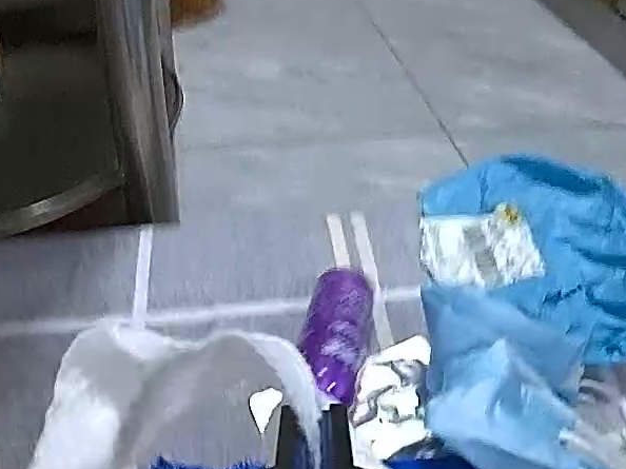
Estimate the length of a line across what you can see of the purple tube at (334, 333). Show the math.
True size ≈ 3.2 cm
Opposite edges: (303, 324), (367, 343)
Size in pixels = √((367 - 303)² + (343 - 324)²) = 67 px
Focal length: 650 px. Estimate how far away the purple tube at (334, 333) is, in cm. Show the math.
Distance = focal length × true size / size in pixels = 650 × 3.2 / 67 = 31.0 cm
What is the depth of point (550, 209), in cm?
39.6
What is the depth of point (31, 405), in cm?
29.9
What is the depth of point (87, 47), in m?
0.61
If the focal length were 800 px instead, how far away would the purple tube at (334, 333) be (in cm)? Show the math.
Distance = focal length × true size / size in pixels = 800 × 3.2 / 67 = 38.2 cm
